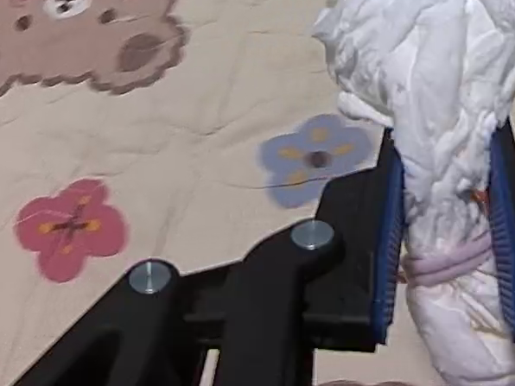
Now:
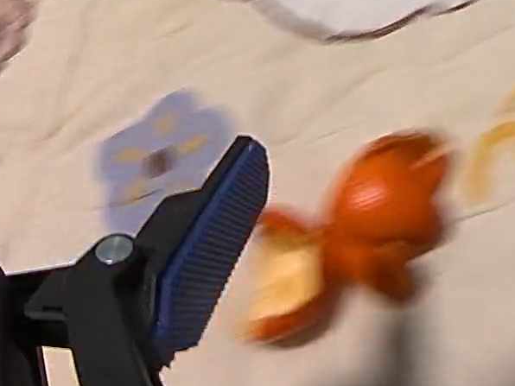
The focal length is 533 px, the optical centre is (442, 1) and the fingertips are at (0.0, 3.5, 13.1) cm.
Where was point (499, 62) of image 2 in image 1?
out of view
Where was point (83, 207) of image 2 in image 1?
[251, 186]
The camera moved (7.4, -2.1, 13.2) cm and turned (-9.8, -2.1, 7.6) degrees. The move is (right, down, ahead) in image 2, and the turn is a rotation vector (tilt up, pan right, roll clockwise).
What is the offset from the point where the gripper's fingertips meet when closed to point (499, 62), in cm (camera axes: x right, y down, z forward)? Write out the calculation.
In image 1: out of view, so can't triangulate
Depth ≈ 25.5 cm
Right of the camera = (x - centre x) · depth / focal length = (499 - 442) · 25.5 / 533 = 2.7 cm
Down from the camera = (y - centre y) · depth / focal length = (62 - 1) · 25.5 / 533 = 2.9 cm
From the fingertips = (right, down, depth) - fingertips = (2.7, 2.9, 25.5) - (0.0, 3.5, 13.1) = (2.7, -0.6, 12.4) cm
Is that point where the fingertips would close? no
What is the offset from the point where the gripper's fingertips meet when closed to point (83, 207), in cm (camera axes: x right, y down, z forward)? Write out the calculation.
In image 1: (251, 186)
Lens distortion: too large to triangulate
Depth ≈ 19.7 cm
Right of the camera ≈ -17.1 cm
Down from the camera ≈ 9.8 cm
From the fingertips = (right, down, depth) - fingertips = (-17.1, 9.8, 19.7) - (0.0, 3.5, 13.1) = (-17.1, 6.3, 6.6) cm
Is that point where the fingertips would close? no
